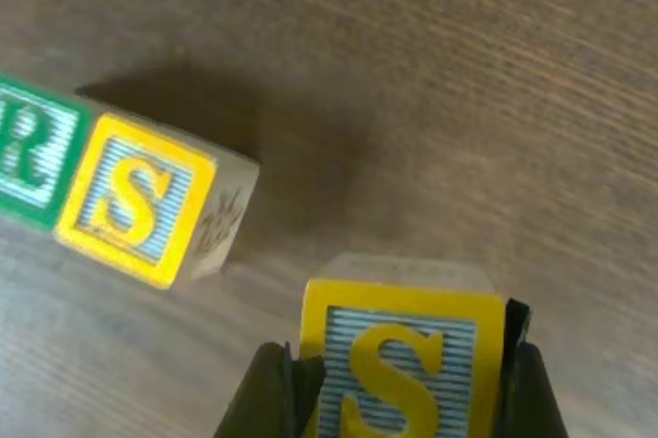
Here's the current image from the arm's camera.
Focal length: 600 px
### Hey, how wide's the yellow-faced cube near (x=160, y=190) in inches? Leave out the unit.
1.6

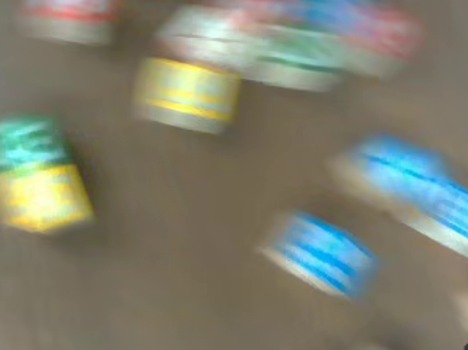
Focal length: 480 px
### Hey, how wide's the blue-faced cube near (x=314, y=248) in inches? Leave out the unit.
1.5

